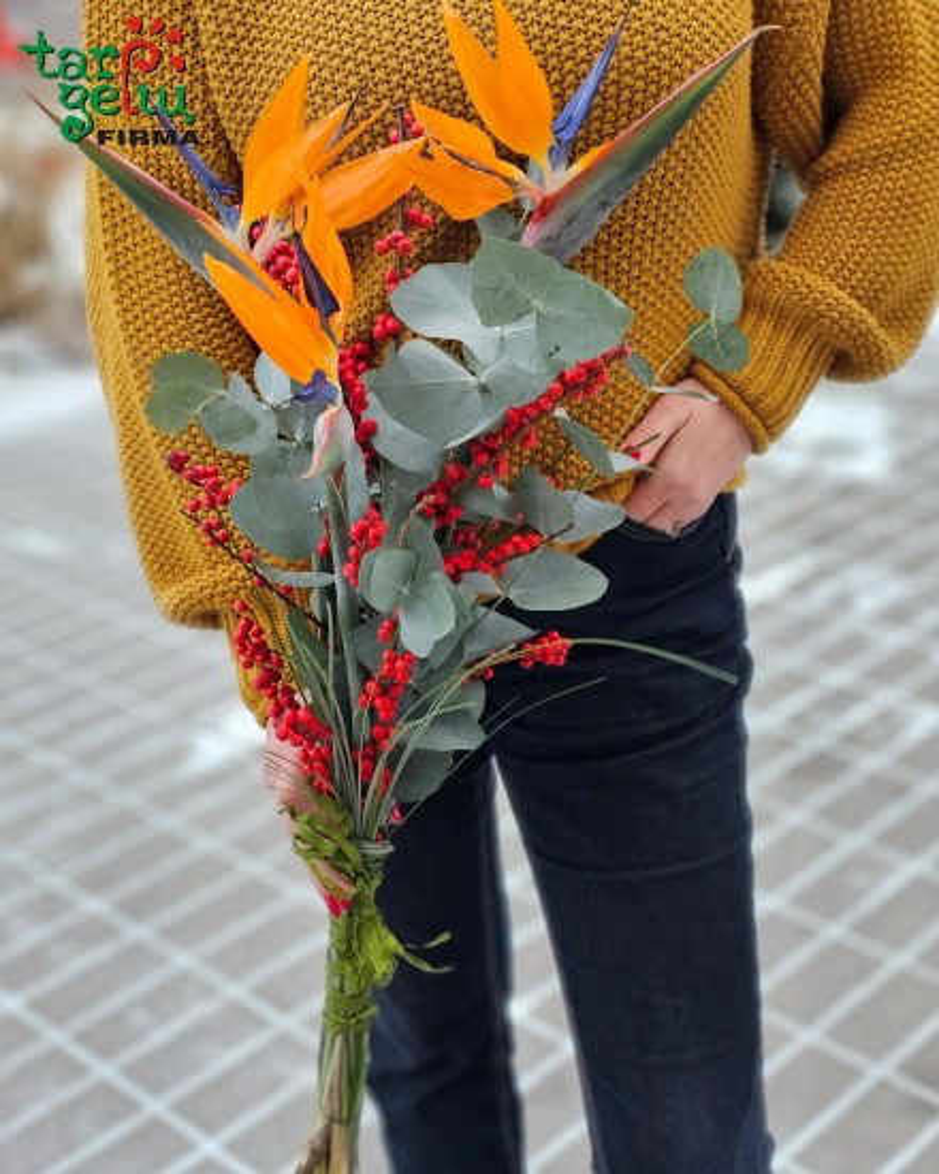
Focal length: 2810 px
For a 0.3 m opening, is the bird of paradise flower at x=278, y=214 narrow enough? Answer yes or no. Yes
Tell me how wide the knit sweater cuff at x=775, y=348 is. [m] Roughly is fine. 0.1 m
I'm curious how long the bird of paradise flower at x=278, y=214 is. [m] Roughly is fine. 0.2 m
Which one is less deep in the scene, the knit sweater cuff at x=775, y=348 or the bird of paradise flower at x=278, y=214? The bird of paradise flower
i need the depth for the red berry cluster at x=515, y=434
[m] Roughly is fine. 1.8 m
